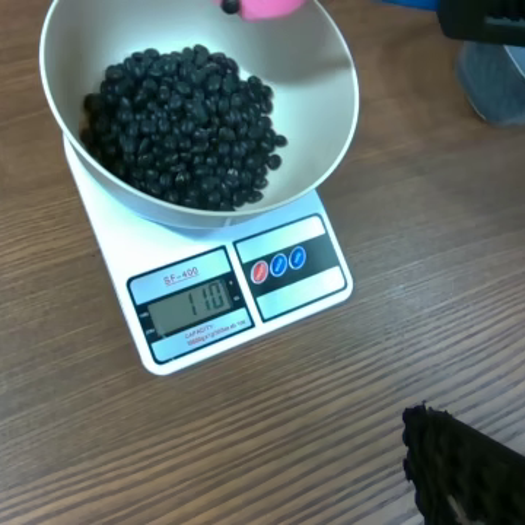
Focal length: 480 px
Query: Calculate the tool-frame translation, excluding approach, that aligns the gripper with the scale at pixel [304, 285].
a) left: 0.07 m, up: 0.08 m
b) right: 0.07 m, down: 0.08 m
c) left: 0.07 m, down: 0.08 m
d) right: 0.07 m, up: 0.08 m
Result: b
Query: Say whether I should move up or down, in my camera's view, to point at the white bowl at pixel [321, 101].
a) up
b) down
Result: a
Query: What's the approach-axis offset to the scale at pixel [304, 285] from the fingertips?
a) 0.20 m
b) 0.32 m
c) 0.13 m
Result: a
